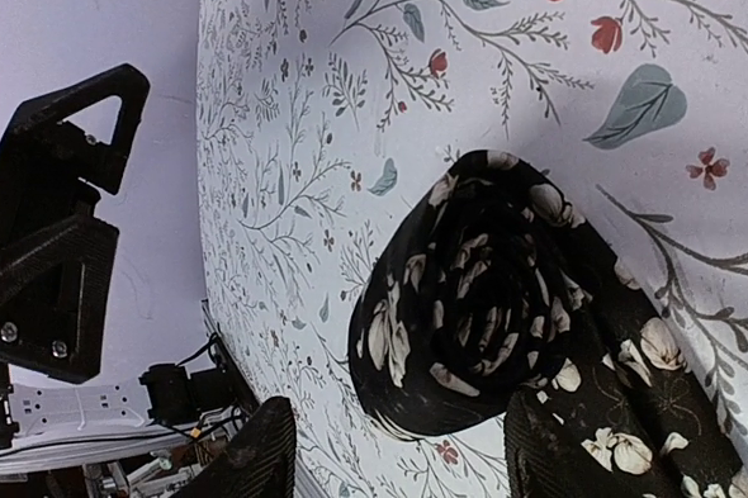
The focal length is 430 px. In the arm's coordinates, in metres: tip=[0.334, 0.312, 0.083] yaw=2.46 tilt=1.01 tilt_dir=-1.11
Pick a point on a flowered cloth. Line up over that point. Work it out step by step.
Flowered cloth: pixel (497, 298)
Where the gripper would land: (461, 386)
Offset right in the image: about -0.016 m, ignoring height (the point only appears right of the landing spot because of the viewpoint)
Offset up in the image: about 0.014 m
Image right, in the arm's axes = (cos(yaw), sin(yaw)) = (cos(2.46), sin(2.46)) = (-0.777, 0.630)
Image up, in the arm's axes = (-sin(yaw), cos(yaw)) = (-0.630, -0.777)
Move = offset right * image right + offset up * image up = -0.016 * (-0.777, 0.630) + 0.014 * (-0.630, -0.777) = (0.004, -0.021) m
Target = tip + move = (0.334, 0.312) + (0.004, -0.021) = (0.338, 0.291) m
Length of the move = sqrt(0.004^2 + (-0.021)^2) = 0.021 m
Already lined up (within 0.02 m)? 0.021 >= 0.02, so no
